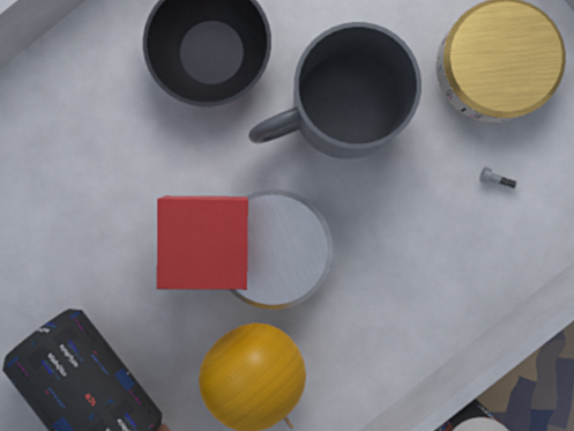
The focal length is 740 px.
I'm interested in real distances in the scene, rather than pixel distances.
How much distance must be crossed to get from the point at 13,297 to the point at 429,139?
1.101 feet

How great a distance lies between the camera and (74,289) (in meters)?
0.555

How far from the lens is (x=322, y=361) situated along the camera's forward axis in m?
0.554

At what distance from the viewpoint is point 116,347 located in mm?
555

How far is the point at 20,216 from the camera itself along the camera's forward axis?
21.85 inches

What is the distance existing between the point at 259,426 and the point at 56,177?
23.9cm

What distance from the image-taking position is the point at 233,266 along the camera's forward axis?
1.515 ft

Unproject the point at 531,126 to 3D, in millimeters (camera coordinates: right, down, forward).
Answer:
(181, -66, 554)

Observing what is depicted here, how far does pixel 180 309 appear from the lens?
0.555 metres

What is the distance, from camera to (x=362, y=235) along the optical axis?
0.554 meters

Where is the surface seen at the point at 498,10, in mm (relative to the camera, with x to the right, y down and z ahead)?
(148, -143, 520)

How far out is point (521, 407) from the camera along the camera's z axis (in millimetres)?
557

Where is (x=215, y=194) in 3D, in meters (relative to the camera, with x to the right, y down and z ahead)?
(-0.054, -0.016, 0.555)

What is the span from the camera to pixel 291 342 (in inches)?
20.10
